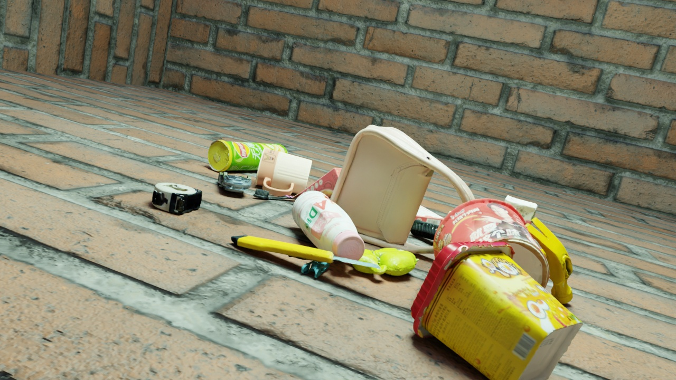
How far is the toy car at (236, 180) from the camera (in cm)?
94.7
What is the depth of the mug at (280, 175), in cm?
102.7
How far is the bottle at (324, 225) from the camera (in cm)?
71.3
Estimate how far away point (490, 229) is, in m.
0.593
